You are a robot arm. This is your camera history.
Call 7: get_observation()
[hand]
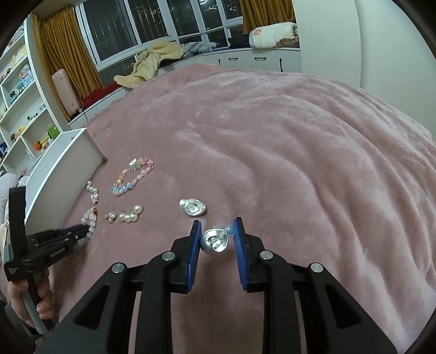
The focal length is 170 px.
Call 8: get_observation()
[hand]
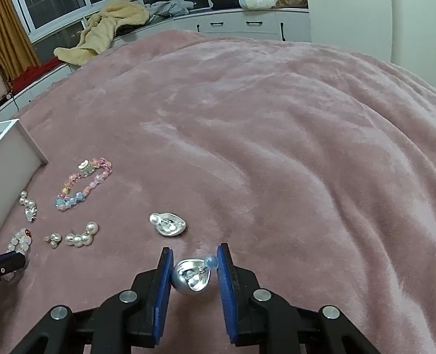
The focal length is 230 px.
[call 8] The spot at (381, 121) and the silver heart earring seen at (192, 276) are 246 mm apart.
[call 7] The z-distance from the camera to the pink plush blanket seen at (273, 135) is 223 mm.
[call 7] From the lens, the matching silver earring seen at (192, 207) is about 181 mm away.
